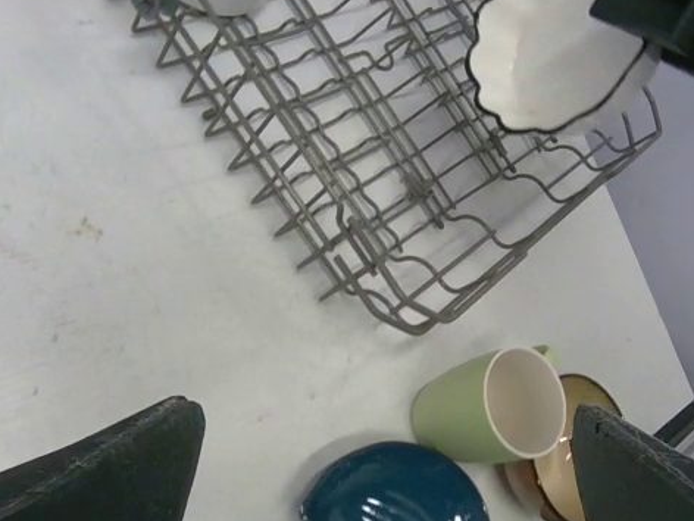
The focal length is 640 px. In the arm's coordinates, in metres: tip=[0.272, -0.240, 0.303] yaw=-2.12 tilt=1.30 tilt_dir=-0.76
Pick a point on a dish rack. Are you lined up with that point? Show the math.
Dish rack: pixel (419, 196)
Going straight down, the gripper lands at: (105, 505)
Gap right in the picture: about 0.215 m
Gap up in the picture: about 0.281 m
Picture right, in the arm's axes = (cos(yaw), sin(yaw)) = (cos(-2.12), sin(-2.12)) = (-0.522, -0.853)
Picture up, in the arm's axes = (-sin(yaw), cos(yaw)) = (0.853, -0.522)
Move = gap right * picture right + gap up * picture up = 0.215 * (-0.522, -0.853) + 0.281 * (0.853, -0.522) = (0.127, -0.330) m
New position = tip + move = (0.272, -0.240) + (0.127, -0.330) = (0.399, -0.570) m
Length of the move = sqrt(0.127^2 + (-0.330)^2) = 0.354 m
Lined up (within 0.02 m)? 0.354 >= 0.02, so no
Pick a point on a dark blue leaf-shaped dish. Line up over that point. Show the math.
Dark blue leaf-shaped dish: pixel (393, 512)
Going straight down, the gripper lands at: (105, 505)
Gap right in the picture: about 0.181 m
Gap up in the picture: about 0.004 m
Picture right, in the arm's axes = (cos(yaw), sin(yaw)) = (cos(-2.12), sin(-2.12)) = (-0.522, -0.853)
Picture up, in the arm's axes = (-sin(yaw), cos(yaw)) = (0.853, -0.522)
Move = gap right * picture right + gap up * picture up = 0.181 * (-0.522, -0.853) + 0.004 * (0.853, -0.522) = (-0.091, -0.156) m
New position = tip + move = (0.272, -0.240) + (-0.091, -0.156) = (0.181, -0.396) m
Length of the move = sqrt((-0.091)^2 + (-0.156)^2) = 0.181 m
Lined up before the move (within 0.02 m)? 0.181 >= 0.02, so no
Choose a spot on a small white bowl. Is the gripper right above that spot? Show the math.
Small white bowl: pixel (562, 71)
Going straight down, the gripper lands at: (105, 505)
Gap right in the picture: about 0.200 m
Gap up in the picture: about 0.282 m
Picture right, in the arm's axes = (cos(yaw), sin(yaw)) = (cos(-2.12), sin(-2.12)) = (-0.522, -0.853)
Picture up, in the arm's axes = (-sin(yaw), cos(yaw)) = (0.853, -0.522)
Move = gap right * picture right + gap up * picture up = 0.200 * (-0.522, -0.853) + 0.282 * (0.853, -0.522) = (0.136, -0.318) m
New position = tip + move = (0.272, -0.240) + (0.136, -0.318) = (0.408, -0.558) m
Length of the move = sqrt(0.136^2 + (-0.318)^2) = 0.346 m
Lined up (within 0.02 m)? 0.346 >= 0.02, so no
